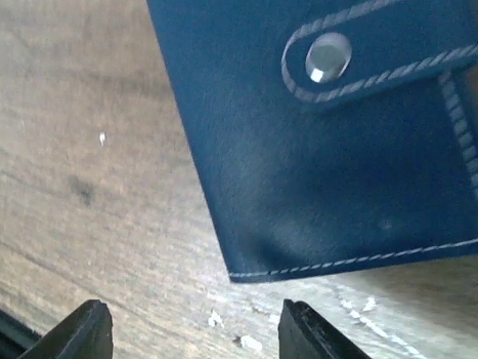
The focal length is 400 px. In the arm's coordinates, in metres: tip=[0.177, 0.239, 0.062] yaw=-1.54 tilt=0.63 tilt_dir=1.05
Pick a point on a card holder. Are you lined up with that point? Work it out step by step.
Card holder: at (319, 52)
Where the gripper would land, going straight down: (246, 285)
Offset right in the picture ~ 0.020 m
Offset up in the picture ~ 0.064 m
Picture right, in the arm's axes = (cos(yaw), sin(yaw)) = (cos(-1.54), sin(-1.54)) = (0.031, -1.000)
Picture up, in the arm's axes = (-sin(yaw), cos(yaw)) = (1.000, 0.031)
Move = offset right * picture right + offset up * picture up = 0.020 * (0.031, -1.000) + 0.064 * (1.000, 0.031) = (0.065, -0.018) m
Target = tip + move = (0.177, 0.239) + (0.065, -0.018) = (0.242, 0.221) m
Distance to move = sqrt(0.065**2 + (-0.018)**2) = 0.067 m
Lined up (within 0.02 m)? 0.067 >= 0.02, so no
